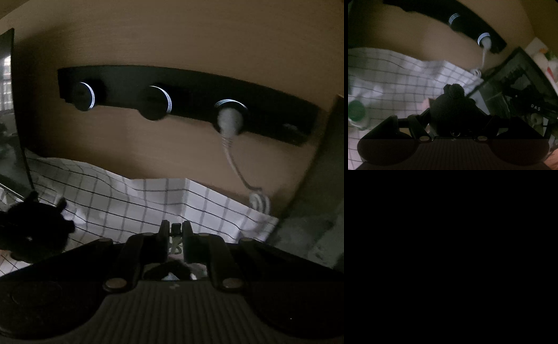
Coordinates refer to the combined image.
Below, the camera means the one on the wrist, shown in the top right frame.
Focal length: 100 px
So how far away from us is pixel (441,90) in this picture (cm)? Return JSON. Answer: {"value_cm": 50.1}
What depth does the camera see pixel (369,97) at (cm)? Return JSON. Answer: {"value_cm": 25.5}
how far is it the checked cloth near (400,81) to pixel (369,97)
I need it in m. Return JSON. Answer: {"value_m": 0.143}
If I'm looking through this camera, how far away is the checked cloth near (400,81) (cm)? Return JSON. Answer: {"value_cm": 34.2}
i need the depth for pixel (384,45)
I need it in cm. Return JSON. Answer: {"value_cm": 23.7}
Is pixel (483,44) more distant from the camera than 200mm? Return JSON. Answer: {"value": true}
